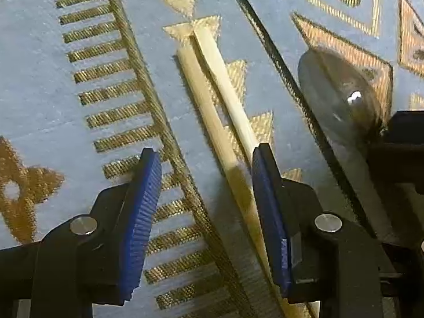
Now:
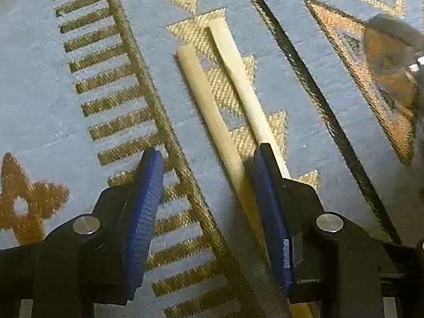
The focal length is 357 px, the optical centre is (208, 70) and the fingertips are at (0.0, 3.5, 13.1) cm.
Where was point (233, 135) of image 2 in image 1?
[226, 131]
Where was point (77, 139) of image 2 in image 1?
[74, 127]
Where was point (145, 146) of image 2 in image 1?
[142, 138]
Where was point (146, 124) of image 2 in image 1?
[142, 117]
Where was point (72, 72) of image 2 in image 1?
[71, 62]
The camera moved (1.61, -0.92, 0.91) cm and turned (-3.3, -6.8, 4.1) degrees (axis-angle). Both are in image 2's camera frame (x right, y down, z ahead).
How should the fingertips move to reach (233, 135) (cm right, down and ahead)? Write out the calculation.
In image 1: (226, 131)
Lens distortion: small
Without the rotation = (226, 131) rotated by (3.3, 6.8, -4.1) degrees = (272, 108)
Parallax in x = 272 - 233 = 39 px
Pixels from centre = 272 - 208 = 64 px
Depth = (focal length * move right - pixels from centre * move ahead) / parallax = (357 * 1.61 - 64 * 0.91) / 39 = (574.77 - 58.24) / 39 = 516.53 / 39 = 13.2 cm
Right of the camera = (x - centre x) * depth / focal length = (233 - 208) * 13.2 / 357 = 0.9 cm
Down from the camera = (y - centre y) * depth / focal length = (135 - 70) * 13.2 / 357 = 2.4 cm
From the fingertips = (right, down, depth) - fingertips = (0.9, 2.4, 13.2) - (0.0, 3.5, 13.1) = (0.9, -1.1, 0.1) cm
If I closed now, would that point be between the fingertips? maybe
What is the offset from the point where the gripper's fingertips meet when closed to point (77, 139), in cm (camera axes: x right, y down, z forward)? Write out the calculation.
In image 1: (74, 127)
Lens distortion: large, but it mostly cancels out here
Without the rotation = (74, 127) rotated by (3.3, 6.8, -4.1) degrees = (125, 112)
Parallax in x = 125 - 77 = 48 px
Pixels from centre = 125 - 208 = -83 px
Depth = (focal length * move right - pixels from centre * move ahead) / parallax = (357 * 1.61 - (-83) * 0.91) / 48 = (574.77 - (-75.53)) / 48 = 650.3 / 48 = 13.5 cm
Right of the camera ~ -5.2 cm
Down from the camera ~ 2.8 cm
From the fingertips = (right, down, depth) - fingertips = (-5.2, 2.8, 13.5) - (0.0, 3.5, 13.1) = (-5.2, -0.7, 0.4) cm
If I closed now, would that point be between the fingertips? no
